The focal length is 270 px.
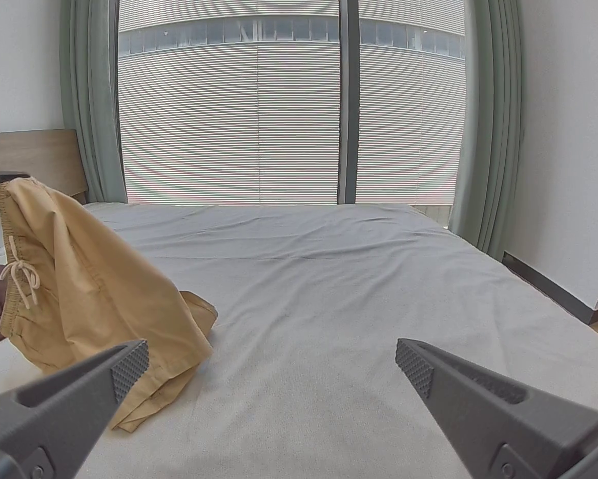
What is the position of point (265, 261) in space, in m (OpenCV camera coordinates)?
(-0.103, 0.068, 0.818)

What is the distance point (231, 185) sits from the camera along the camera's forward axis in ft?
5.076

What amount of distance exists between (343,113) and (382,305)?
1.184 m

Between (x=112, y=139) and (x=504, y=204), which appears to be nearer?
(x=112, y=139)

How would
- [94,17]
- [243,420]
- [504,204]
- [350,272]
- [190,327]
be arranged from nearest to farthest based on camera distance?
[243,420] < [190,327] < [350,272] < [94,17] < [504,204]

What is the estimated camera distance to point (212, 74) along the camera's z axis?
129.7 cm

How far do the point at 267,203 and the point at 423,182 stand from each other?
979 mm

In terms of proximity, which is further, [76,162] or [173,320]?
[76,162]

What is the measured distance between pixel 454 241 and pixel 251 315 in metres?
0.874

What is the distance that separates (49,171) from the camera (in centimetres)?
100.2

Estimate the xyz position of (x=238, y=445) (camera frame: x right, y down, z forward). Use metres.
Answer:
(-0.075, 0.280, 0.305)

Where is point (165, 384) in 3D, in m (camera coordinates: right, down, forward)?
(-0.209, 0.240, 0.372)

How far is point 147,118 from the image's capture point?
1.337 m

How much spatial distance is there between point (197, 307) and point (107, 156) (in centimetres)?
134.4

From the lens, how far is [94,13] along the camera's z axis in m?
0.877

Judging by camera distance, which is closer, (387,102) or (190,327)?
(190,327)

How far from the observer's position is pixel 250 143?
147.2 centimetres

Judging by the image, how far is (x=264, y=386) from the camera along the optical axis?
1.312 ft

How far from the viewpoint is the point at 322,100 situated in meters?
1.428

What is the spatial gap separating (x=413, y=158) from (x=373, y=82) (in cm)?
50.5

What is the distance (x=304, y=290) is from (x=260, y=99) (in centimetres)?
119.6

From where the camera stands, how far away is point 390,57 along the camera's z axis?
1274mm

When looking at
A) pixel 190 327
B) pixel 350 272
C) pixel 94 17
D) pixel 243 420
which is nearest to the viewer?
pixel 243 420
